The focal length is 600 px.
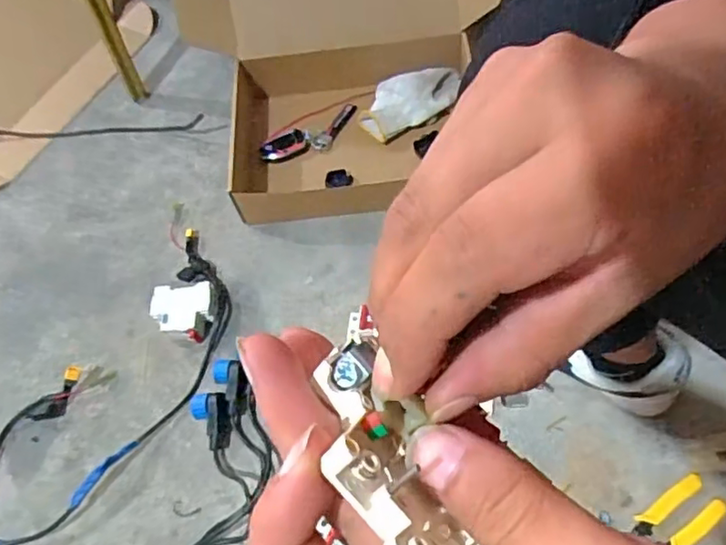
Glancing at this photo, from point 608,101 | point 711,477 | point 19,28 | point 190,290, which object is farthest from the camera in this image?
point 19,28

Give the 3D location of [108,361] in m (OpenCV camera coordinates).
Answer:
(-0.335, 0.117, 0.826)

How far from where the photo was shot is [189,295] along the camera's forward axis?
834mm

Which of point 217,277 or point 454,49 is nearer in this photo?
point 217,277

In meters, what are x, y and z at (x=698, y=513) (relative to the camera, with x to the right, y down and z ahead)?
(0.371, 0.267, 0.644)

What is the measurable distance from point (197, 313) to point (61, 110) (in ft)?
1.65

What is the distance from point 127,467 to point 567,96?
2.506 ft

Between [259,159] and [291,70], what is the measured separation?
18.0 centimetres

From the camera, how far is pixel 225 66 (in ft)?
3.61

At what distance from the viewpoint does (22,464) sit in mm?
778

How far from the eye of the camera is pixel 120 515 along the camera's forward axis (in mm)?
719

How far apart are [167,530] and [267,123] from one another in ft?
2.04

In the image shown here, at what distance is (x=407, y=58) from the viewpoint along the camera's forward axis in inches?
39.79

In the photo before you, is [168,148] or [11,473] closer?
[11,473]

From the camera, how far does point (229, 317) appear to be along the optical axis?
83.7 centimetres

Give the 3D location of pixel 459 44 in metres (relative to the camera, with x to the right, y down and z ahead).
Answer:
(0.160, -0.377, 0.987)

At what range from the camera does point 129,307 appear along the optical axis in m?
0.86

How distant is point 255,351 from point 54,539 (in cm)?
71.7

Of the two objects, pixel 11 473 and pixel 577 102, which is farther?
pixel 11 473

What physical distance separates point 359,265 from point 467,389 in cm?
69.6

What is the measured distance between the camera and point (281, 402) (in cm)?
15.4

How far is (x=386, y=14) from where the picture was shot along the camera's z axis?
4.694 feet

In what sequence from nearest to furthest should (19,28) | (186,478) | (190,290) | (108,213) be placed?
(186,478), (190,290), (108,213), (19,28)
